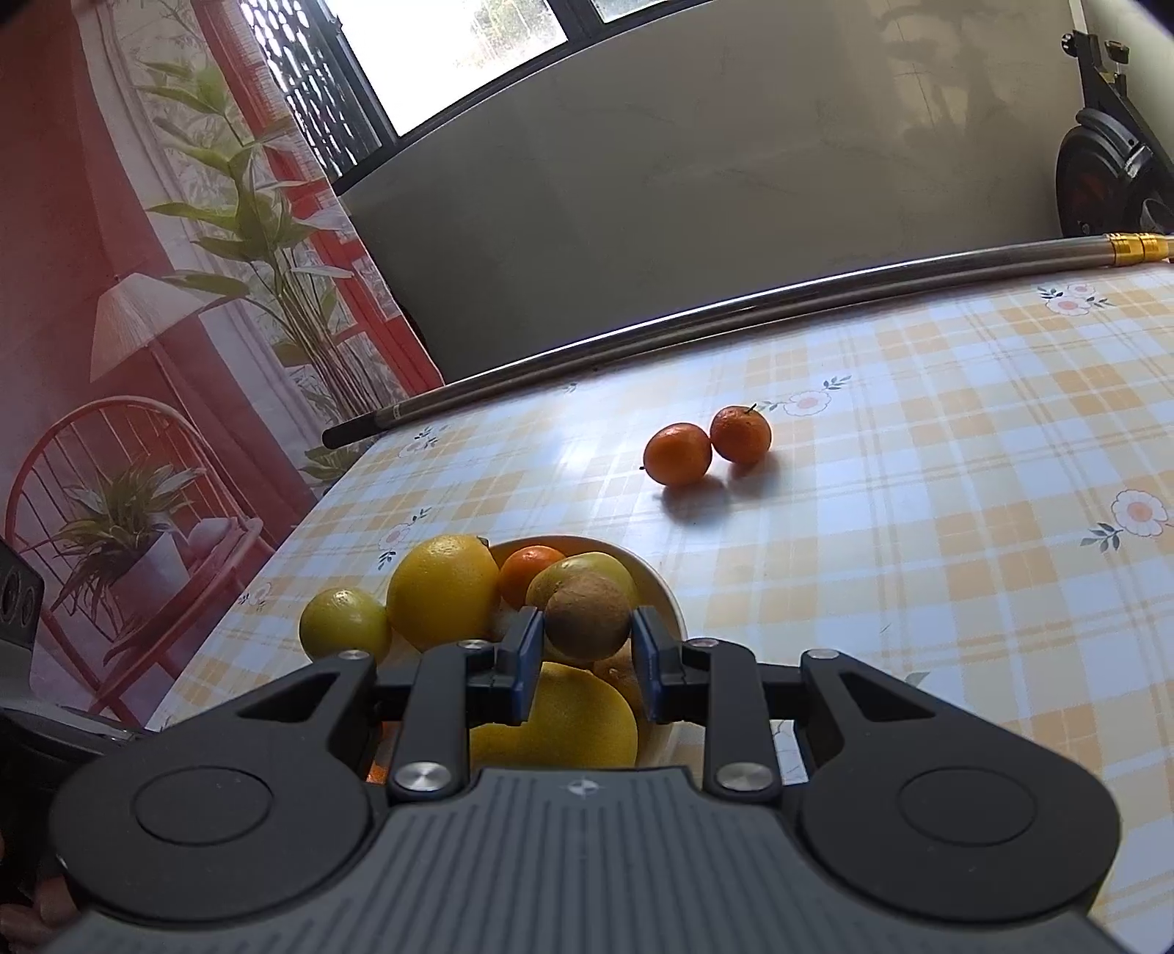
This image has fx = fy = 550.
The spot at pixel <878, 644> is 0.0 inches above the table.
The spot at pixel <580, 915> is 5.2 inches above the table.
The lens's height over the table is 7.0 inches.
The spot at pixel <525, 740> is 2.1 inches above the table.
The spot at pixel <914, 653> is 0.0 inches above the table.
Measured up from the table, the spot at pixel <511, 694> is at 4.2 inches.
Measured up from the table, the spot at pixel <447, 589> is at 1.7 inches.
